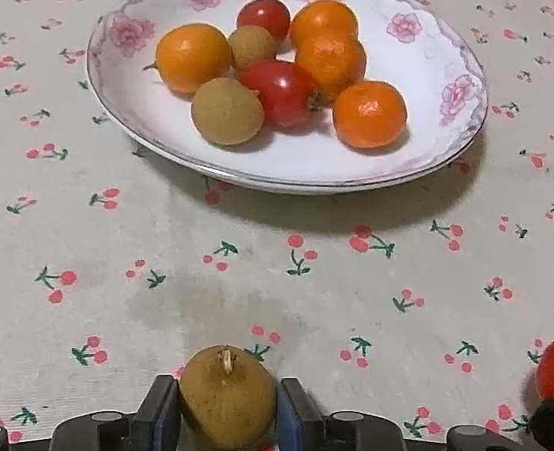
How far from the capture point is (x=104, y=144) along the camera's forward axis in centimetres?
24.8

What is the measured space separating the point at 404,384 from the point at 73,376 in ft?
0.38

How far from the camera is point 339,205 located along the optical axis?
0.782 ft

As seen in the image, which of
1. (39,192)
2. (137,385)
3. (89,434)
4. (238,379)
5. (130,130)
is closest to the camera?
(89,434)

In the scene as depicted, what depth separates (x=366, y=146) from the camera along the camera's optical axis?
9.62 inches

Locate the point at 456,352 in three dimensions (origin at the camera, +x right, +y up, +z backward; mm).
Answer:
(69, -47, -202)

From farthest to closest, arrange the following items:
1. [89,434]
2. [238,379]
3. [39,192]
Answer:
[39,192]
[238,379]
[89,434]

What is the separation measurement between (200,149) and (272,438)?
12.5cm

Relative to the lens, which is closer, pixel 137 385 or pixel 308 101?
pixel 137 385

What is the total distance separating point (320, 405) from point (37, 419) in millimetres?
96

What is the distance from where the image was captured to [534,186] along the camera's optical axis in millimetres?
262

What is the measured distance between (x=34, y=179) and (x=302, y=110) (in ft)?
0.40

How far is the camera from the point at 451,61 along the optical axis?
0.27 metres

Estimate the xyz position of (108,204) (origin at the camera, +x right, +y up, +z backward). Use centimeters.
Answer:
(-7.0, 0.9, -22.6)

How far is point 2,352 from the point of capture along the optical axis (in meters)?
0.18

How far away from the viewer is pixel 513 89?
31.2 cm

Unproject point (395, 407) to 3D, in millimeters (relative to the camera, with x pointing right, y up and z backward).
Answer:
(42, -63, -186)

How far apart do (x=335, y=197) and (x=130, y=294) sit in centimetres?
9.6

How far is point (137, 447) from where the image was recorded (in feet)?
0.34

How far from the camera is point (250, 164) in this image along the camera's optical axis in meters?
0.24

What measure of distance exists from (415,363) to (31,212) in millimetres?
165

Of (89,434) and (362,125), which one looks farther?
(362,125)

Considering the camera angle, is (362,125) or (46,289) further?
(362,125)
